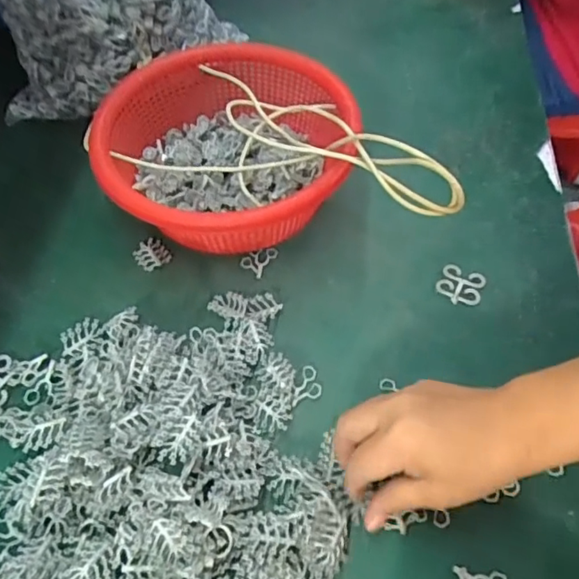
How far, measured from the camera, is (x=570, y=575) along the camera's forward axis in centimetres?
34.5

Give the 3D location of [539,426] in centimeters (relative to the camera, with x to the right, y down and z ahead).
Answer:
(13.8, 7.6, 30.1)

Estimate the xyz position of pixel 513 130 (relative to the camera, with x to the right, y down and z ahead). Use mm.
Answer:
(230, -163, 559)

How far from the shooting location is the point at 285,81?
538 mm

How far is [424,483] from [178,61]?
0.433 meters

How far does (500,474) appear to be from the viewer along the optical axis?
1.014 ft

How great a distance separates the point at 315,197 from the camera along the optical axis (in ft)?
1.402

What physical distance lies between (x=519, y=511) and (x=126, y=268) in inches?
14.52

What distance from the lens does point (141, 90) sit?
508 mm

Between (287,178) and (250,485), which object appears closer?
(250,485)

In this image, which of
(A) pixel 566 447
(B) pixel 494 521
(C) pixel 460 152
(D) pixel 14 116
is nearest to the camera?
(A) pixel 566 447

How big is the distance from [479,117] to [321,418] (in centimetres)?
36.2

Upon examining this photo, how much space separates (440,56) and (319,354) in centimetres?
39.9

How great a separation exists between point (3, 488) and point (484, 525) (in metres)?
0.329

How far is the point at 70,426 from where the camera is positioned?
0.398m

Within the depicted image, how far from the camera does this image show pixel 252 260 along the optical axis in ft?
1.619

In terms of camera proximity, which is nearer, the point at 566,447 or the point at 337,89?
the point at 566,447

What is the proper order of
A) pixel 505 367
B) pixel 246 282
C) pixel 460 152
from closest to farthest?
1. pixel 505 367
2. pixel 246 282
3. pixel 460 152

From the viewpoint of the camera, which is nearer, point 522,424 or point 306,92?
point 522,424

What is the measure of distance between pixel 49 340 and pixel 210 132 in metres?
0.249

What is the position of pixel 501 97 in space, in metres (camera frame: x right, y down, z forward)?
(0.226, -0.205, 0.582)

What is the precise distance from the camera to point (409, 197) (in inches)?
15.33

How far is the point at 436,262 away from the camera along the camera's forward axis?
1.597ft
